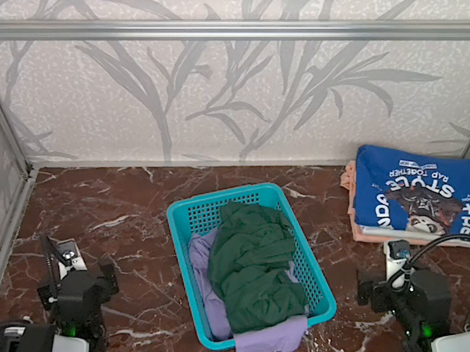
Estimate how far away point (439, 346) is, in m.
0.690
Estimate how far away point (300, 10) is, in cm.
96.5
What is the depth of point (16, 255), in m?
1.062
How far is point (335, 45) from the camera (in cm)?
103.1
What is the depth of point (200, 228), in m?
1.077
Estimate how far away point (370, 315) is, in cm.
96.4
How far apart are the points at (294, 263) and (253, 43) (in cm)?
49.0
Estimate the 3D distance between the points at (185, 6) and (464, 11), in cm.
58.1
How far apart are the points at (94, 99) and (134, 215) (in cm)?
30.1
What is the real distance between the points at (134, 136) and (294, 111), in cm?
42.0
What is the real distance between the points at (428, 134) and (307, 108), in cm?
34.0
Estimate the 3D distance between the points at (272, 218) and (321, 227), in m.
0.149
